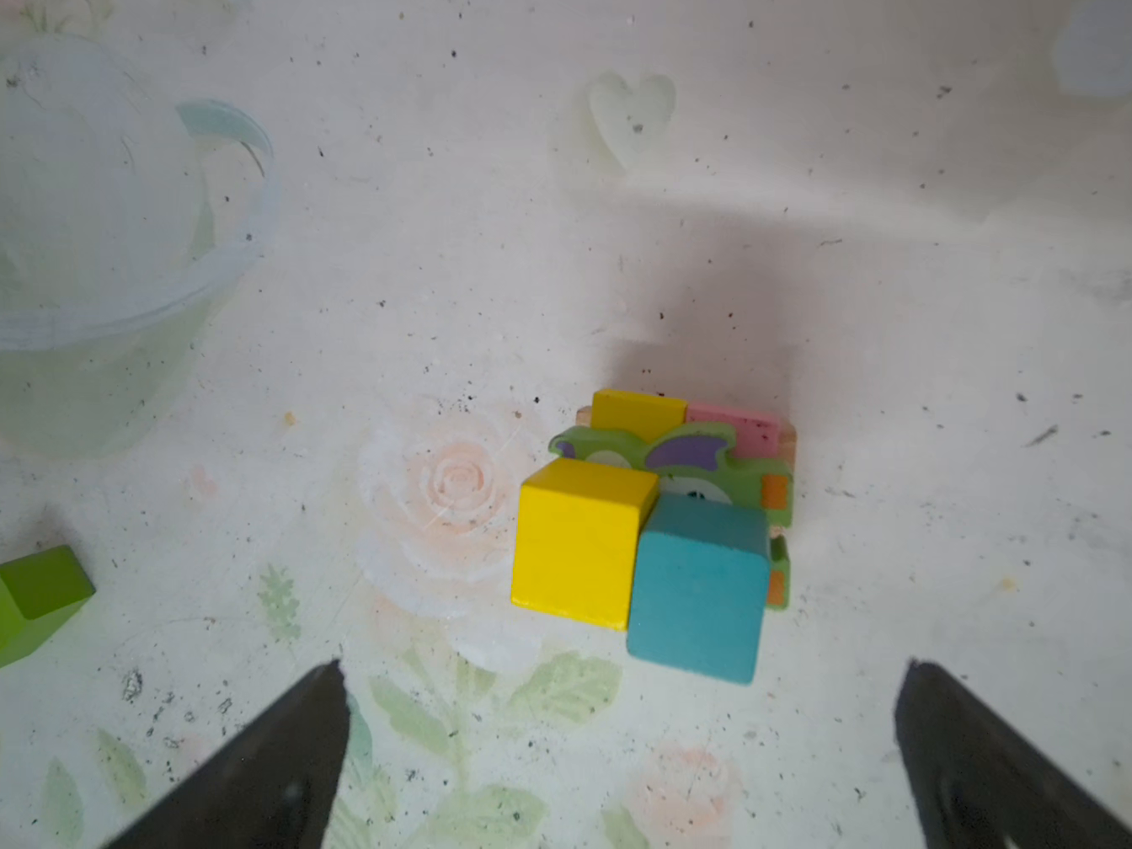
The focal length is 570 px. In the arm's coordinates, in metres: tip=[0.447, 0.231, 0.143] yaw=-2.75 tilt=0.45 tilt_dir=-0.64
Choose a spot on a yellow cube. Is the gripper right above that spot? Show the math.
Yellow cube: at (585, 503)
Going straight down, the gripper lands at: (659, 588)
Gap right in the image ≈ -0.017 m
Gap up in the image ≈ 0.018 m
Image right, in the arm's axes = (cos(yaw), sin(yaw)) = (cos(-2.75), sin(-2.75)) = (-0.924, -0.382)
Image up, in the arm's axes = (-sin(yaw), cos(yaw)) = (0.382, -0.924)
Move = gap right × image right + gap up × image up = -0.017 × (-0.924, -0.382) + 0.018 × (0.382, -0.924) = (0.023, -0.010) m
Target = tip + move = (0.447, 0.231) + (0.023, -0.010) = (0.470, 0.221) m
Length of the move = √(0.023² + (-0.010)²) = 0.025 m
Lined up (within 0.02 m)? 0.025 ≥ 0.02, so no
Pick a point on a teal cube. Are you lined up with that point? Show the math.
Teal cube: at (703, 541)
Going straight down, the gripper lands at: (659, 588)
Gap right in the image ≈ 0.010 m
Gap up in the image ≈ 0.011 m
Image right, in the arm's axes = (cos(yaw), sin(yaw)) = (cos(-2.75), sin(-2.75)) = (-0.924, -0.382)
Image up, in the arm's axes = (-sin(yaw), cos(yaw)) = (0.382, -0.924)
Move = gap right × image right + gap up × image up = 0.010 × (-0.924, -0.382) + 0.011 × (0.382, -0.924) = (-0.005, -0.014) m
Target = tip + move = (0.447, 0.231) + (-0.005, -0.014) = (0.442, 0.217) m
Length of the move = √((-0.005)² + (-0.014)²) = 0.015 m
Lined up (within 0.02 m)? 0.015 < 0.02, so yes
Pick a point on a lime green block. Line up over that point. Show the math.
Lime green block: at (35, 590)
Going straight down, the gripper lands at: (659, 588)
Gap right in the image ≈ -0.315 m
Gap up in the image ≈ -0.061 m
Image right, in the arm's axes = (cos(yaw), sin(yaw)) = (cos(-2.75), sin(-2.75)) = (-0.924, -0.382)
Image up, in the arm's axes = (-sin(yaw), cos(yaw)) = (0.382, -0.924)
Move = gap right × image right + gap up × image up = -0.315 × (-0.924, -0.382) + (-0.061) × (0.382, -0.924) = (0.268, 0.177) m
Target = tip + move = (0.447, 0.231) + (0.268, 0.177) = (0.715, 0.408) m
Length of the move = √(0.268² + 0.177²) = 0.321 m
Lined up to begin with (within 0.02 m)? 0.321 ≥ 0.02, so no
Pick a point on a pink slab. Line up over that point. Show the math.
Pink slab: at (754, 425)
Going straight down, the gripper lands at: (659, 588)
Gap right in the image ≈ 0.020 m
Gap up in the image ≈ 0.028 m
Image right, in the arm's axes = (cos(yaw), sin(yaw)) = (cos(-2.75), sin(-2.75)) = (-0.924, -0.382)
Image up, in the arm's axes = (-sin(yaw), cos(yaw)) = (0.382, -0.924)
Move = gap right × image right + gap up × image up = 0.020 × (-0.924, -0.382) + 0.028 × (0.382, -0.924) = (-0.008, -0.034) m
Target = tip + move = (0.447, 0.231) + (-0.008, -0.034) = (0.439, 0.197) m
Length of the move = √((-0.008)² + (-0.034)²) = 0.035 m
Lined up to begin with (within 0.02 m)? 0.035 ≥ 0.02, so no
